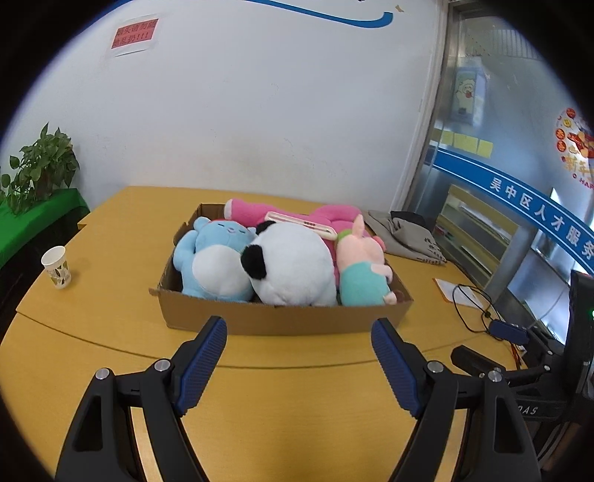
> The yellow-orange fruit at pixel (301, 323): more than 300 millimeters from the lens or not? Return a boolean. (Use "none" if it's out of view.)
none
> Find a white panda. Give the pixel, then the depth in mm. (Use "none" if it's out of view.)
(293, 260), 317 millimeters
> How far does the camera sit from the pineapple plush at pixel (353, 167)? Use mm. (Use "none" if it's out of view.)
none
> The pink plush at pixel (253, 211) to the surface at (265, 167), how far? Use mm. (Use "none" if it's out of view.)
460
> Locate the shallow cardboard box and estimate the distance from the camera (mm). (Use "none" if it's out of view.)
(282, 320), 328 millimeters
